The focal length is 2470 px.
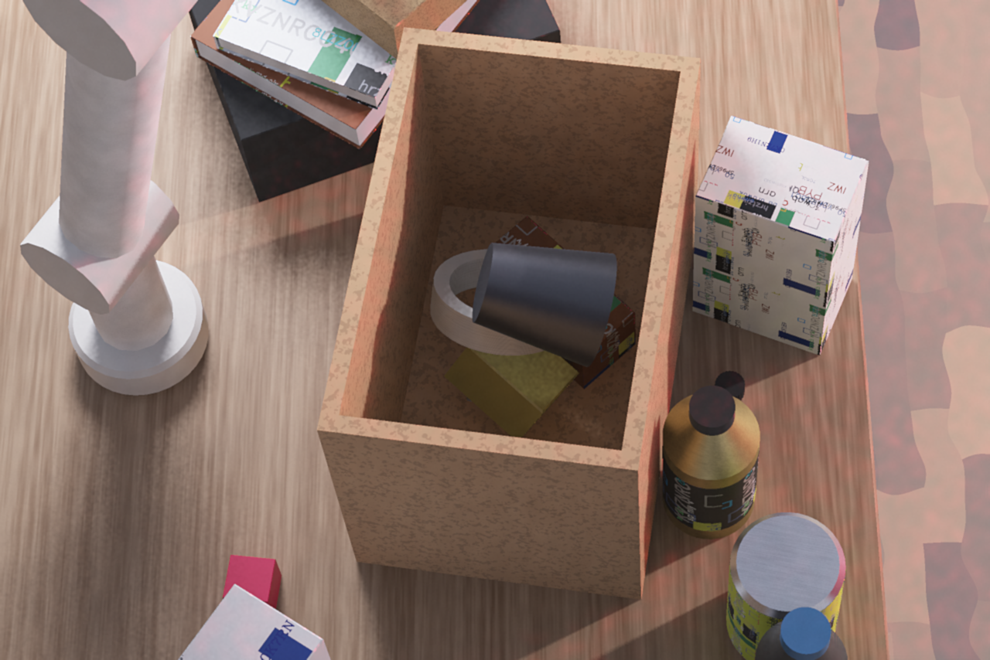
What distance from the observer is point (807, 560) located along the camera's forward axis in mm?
1582

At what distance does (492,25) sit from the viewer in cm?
180.8

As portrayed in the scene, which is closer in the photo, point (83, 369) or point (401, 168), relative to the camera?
point (401, 168)

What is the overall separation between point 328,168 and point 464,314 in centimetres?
24.0

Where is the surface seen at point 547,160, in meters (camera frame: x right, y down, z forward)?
(0.038, -0.121, 1.758)

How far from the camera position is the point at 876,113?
2586 millimetres

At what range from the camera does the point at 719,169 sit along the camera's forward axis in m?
1.651

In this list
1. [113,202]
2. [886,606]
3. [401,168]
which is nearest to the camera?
[113,202]

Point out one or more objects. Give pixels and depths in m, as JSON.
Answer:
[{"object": "cap", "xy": [732, 383], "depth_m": 1.751}, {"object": "cup", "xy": [547, 297], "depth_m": 1.602}]

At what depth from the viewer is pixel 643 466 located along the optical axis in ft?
5.056

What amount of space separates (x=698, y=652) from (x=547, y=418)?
0.666 ft

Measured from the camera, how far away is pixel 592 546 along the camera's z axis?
63.86 inches

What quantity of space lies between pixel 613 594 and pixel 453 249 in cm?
29.6

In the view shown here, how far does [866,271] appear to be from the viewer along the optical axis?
8.210 ft

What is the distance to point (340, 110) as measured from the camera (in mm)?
1750

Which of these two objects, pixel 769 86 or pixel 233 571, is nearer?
pixel 233 571

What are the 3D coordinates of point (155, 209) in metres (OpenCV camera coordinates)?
(-0.228, -0.081, 1.655)

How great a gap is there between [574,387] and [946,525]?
72.8 centimetres
